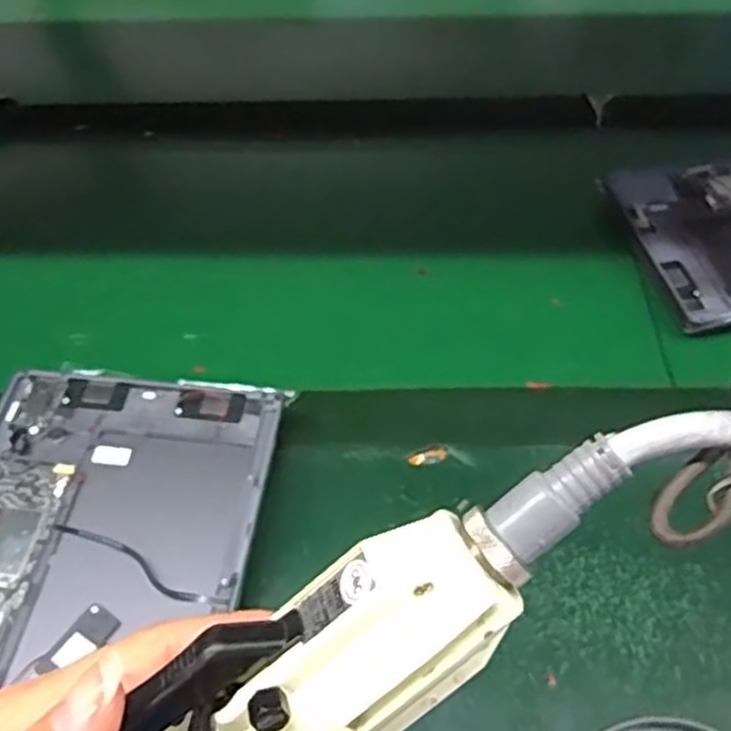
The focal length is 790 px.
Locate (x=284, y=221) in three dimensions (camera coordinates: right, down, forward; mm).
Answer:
(-67, -119, 657)

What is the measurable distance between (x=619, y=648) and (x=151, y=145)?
1.845ft

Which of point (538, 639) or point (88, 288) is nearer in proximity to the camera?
point (538, 639)

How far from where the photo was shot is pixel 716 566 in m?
0.42

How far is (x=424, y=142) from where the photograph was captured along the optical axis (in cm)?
70.3

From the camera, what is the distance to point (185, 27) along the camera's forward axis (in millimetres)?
870

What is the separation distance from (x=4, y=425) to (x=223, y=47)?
0.59 metres

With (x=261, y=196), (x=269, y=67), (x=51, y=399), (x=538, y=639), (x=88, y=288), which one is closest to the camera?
(x=538, y=639)

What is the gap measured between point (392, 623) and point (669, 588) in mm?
296

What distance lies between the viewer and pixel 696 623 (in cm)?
40.8

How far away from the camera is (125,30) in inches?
34.64

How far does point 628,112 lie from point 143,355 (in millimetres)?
472

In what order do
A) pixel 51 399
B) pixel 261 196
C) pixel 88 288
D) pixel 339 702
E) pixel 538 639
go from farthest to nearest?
pixel 261 196
pixel 88 288
pixel 51 399
pixel 538 639
pixel 339 702

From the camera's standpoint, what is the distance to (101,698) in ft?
0.56

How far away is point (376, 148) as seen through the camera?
2.281ft

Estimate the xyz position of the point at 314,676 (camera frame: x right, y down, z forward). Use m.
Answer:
(-0.012, 0.071, 0.177)

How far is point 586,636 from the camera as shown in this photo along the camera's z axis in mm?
405

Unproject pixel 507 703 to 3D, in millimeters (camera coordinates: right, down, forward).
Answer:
(71, 169, 387)

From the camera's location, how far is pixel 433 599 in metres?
0.17

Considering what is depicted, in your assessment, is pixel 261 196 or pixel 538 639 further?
pixel 261 196

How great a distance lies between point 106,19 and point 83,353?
19.78 inches

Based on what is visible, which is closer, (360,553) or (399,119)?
(360,553)

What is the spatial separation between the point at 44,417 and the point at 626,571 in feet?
1.13
